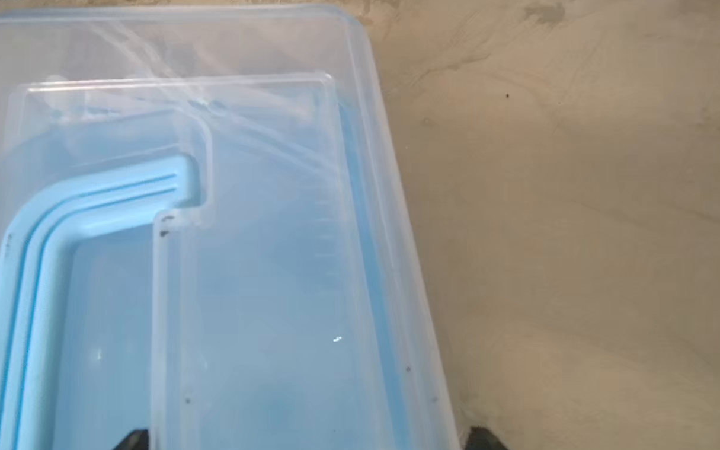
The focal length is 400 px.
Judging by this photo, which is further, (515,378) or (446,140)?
(446,140)

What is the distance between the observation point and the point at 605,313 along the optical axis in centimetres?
20.7

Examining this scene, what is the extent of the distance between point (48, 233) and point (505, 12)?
278 mm

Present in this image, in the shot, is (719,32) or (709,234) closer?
(709,234)

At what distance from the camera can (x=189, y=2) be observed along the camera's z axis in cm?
35.2

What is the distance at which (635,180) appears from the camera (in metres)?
0.223

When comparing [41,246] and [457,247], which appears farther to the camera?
[457,247]

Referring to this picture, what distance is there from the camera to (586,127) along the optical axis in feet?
0.778

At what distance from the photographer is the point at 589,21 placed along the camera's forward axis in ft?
0.844

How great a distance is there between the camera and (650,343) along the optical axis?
0.656 ft

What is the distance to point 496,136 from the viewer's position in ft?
0.810

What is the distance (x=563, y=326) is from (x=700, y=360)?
2.04 inches

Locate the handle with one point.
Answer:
(24, 310)

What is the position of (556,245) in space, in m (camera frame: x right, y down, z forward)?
(0.099, 0.010, 0.221)

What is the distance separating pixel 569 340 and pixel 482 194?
8.1cm

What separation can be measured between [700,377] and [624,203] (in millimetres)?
78

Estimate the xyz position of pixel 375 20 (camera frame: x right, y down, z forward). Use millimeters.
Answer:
(9, -138, 295)

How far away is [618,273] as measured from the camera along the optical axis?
8.32 inches
